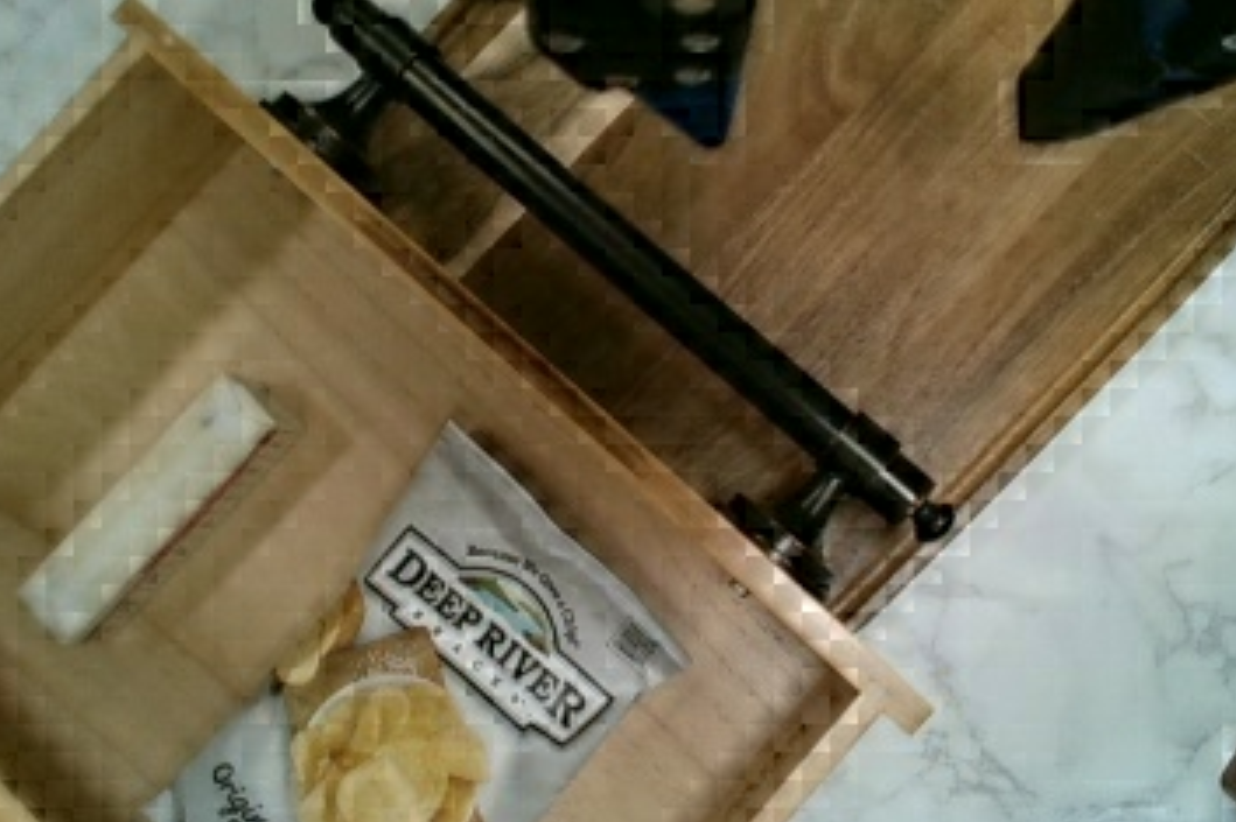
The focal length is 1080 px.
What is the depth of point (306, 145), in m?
0.376
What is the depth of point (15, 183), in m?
0.380
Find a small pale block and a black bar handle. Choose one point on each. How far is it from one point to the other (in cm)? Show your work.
Small pale block: at (152, 512), depth ≈ 41.5 cm
Black bar handle: at (642, 288), depth ≈ 38.7 cm
Gap in the image plane ≈ 20.5 cm
Depth gap = 41.5 - 38.7 = 2.8 cm
Total distance = sqrt(gap in the image plane^2 + depth gap^2) = sqrt(20.5^2 + 2.8^2) = 20.7 cm
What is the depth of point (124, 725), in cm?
42.0
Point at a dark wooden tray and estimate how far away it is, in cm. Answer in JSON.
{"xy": [957, 260], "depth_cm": 45.1}
